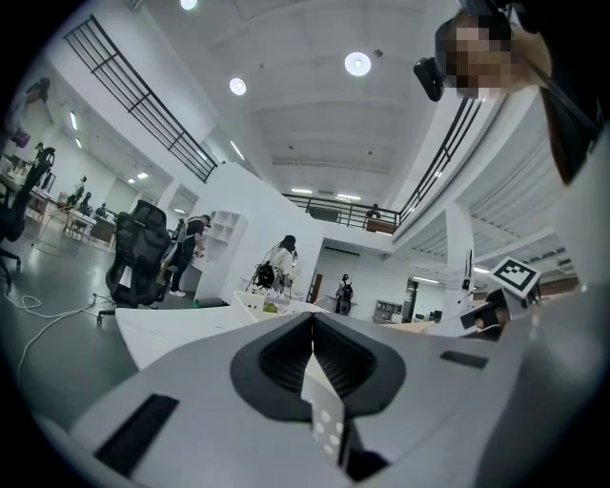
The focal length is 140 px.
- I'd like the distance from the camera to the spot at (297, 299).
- 2.12 meters.
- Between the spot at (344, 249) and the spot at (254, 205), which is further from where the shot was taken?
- The spot at (344, 249).
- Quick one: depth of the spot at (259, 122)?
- 4.38 meters.
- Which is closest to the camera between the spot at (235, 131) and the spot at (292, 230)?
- The spot at (292, 230).
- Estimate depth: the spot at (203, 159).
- 3.34 meters.
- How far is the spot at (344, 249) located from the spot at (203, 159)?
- 5.34 meters.
